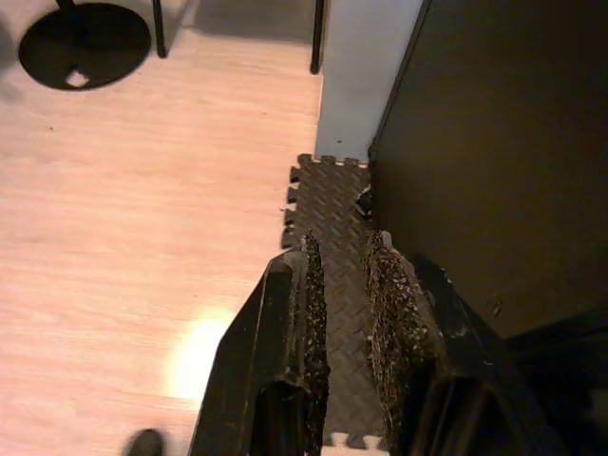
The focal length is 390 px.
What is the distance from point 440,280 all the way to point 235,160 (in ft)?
2.799

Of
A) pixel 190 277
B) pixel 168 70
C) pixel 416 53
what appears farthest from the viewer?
pixel 168 70

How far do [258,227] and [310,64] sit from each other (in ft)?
1.644

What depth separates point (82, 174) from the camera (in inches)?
34.09

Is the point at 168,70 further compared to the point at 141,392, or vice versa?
the point at 168,70

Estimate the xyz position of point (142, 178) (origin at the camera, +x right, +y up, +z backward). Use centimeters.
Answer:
(-36.6, 10.3, -86.5)

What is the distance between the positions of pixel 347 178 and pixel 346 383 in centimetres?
42.7

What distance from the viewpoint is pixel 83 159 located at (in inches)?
34.79

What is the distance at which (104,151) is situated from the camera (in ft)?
2.932

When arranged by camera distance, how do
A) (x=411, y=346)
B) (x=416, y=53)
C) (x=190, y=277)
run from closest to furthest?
(x=411, y=346), (x=416, y=53), (x=190, y=277)

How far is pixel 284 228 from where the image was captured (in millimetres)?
813

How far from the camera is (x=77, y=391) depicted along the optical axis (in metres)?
0.660

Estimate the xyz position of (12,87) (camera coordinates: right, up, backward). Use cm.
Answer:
(-75.0, 35.0, -98.4)

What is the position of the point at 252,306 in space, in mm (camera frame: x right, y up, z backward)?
(-10, -16, -74)

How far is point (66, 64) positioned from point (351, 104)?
2.570ft

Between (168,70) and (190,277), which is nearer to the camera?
(190,277)

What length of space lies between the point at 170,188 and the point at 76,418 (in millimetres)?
466

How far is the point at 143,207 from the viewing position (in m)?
0.832

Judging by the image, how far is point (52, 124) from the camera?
0.928 metres

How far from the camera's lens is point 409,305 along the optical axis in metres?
0.069

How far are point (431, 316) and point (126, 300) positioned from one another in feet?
2.560

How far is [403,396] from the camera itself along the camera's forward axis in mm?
67

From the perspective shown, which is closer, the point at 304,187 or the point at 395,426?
the point at 395,426
